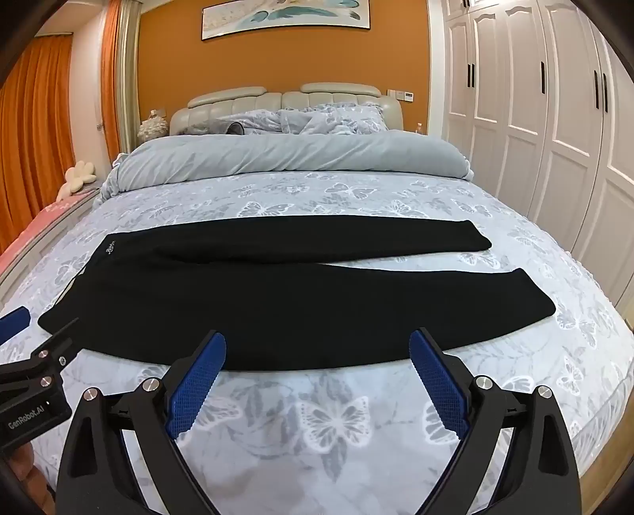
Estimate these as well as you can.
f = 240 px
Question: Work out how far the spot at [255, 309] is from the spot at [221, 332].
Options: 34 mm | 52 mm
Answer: 52 mm

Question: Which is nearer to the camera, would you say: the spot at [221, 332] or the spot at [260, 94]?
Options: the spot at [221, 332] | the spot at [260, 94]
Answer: the spot at [221, 332]

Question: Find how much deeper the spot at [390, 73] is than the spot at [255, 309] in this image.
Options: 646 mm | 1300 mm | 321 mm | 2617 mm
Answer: 1300 mm

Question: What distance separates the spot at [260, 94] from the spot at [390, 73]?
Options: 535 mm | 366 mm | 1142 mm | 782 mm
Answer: 1142 mm

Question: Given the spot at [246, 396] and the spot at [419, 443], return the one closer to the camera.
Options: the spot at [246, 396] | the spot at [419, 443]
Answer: the spot at [419, 443]

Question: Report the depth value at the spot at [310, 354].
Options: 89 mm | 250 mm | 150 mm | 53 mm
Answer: 250 mm

